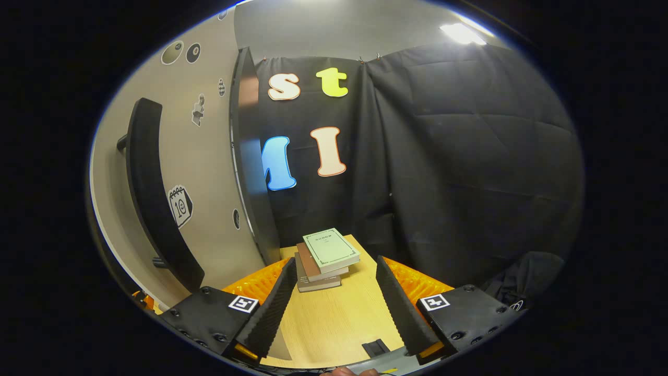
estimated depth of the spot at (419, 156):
70 centimetres.
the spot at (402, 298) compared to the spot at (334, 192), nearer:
The spot at (402, 298).
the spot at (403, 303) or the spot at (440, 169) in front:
The spot at (403, 303).
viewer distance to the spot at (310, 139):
87 centimetres.
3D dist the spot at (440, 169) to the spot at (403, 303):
73 centimetres.
